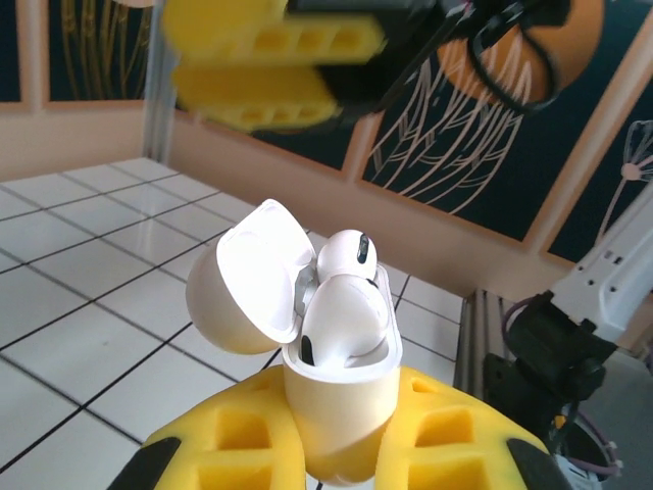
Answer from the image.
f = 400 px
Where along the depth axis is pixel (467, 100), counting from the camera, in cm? approx. 65.8 cm
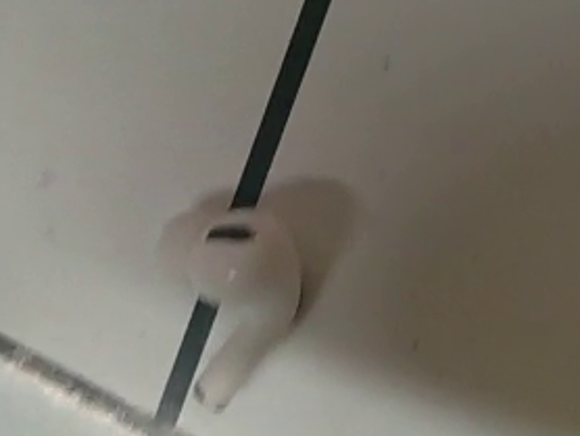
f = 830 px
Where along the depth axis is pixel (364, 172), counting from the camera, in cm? approx. 12.6 cm
